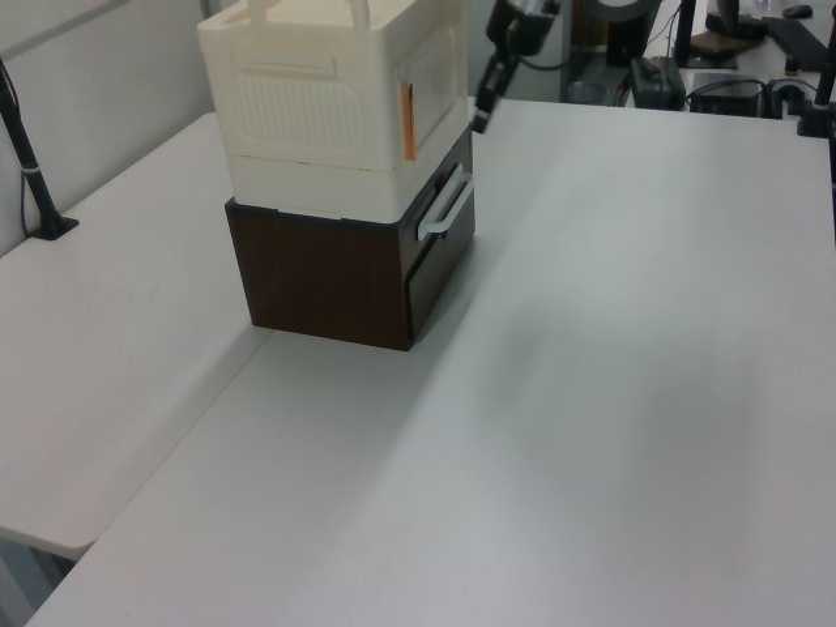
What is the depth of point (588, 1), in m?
0.830
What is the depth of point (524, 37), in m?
0.959
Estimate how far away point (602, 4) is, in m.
0.818
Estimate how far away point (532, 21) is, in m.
0.948
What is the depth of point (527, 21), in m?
0.945
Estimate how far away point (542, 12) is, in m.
0.932
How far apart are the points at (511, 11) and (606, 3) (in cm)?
16.4
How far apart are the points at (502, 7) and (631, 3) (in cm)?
19.1
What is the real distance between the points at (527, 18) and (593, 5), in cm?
13.4
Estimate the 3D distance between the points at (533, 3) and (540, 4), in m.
0.008
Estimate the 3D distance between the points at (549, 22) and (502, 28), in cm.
5.7
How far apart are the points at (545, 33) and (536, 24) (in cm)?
2.4
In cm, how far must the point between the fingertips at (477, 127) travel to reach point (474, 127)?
0.7
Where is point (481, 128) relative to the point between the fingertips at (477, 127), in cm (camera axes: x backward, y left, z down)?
1.4, -0.4, 0.5
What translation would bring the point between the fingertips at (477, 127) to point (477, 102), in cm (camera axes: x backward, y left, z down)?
5.8, 0.4, -1.9
